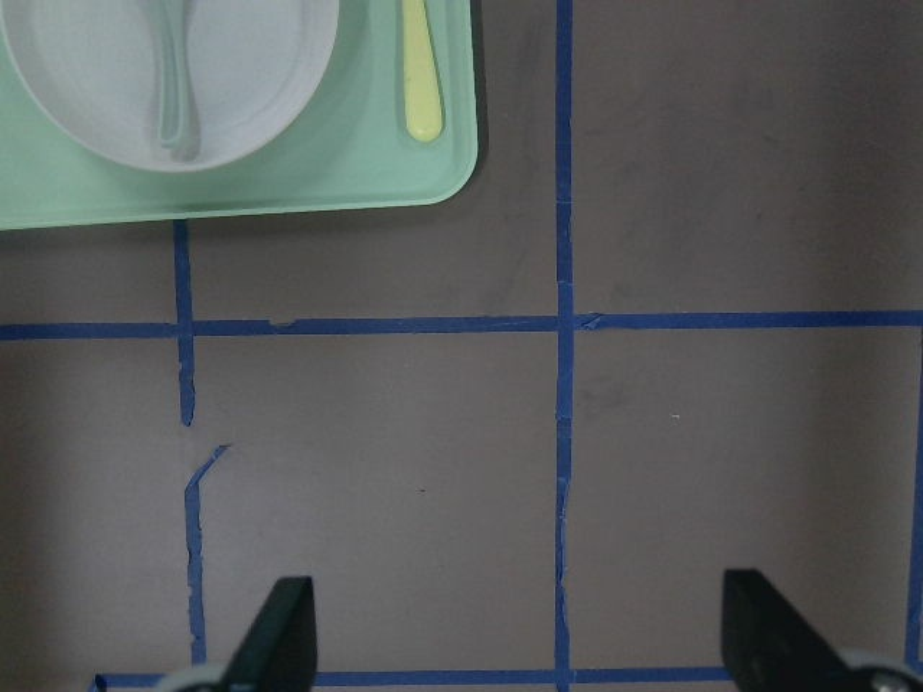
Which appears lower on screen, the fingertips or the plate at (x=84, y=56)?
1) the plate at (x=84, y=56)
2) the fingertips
2)
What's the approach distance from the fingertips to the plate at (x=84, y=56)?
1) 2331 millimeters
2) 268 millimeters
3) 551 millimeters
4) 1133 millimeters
2)
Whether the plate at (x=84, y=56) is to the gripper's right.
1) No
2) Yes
1)
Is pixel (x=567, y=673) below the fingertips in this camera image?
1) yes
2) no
1)
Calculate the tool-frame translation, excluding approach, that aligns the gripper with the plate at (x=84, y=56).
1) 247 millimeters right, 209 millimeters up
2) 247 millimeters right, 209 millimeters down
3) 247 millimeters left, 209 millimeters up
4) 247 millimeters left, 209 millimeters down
3)
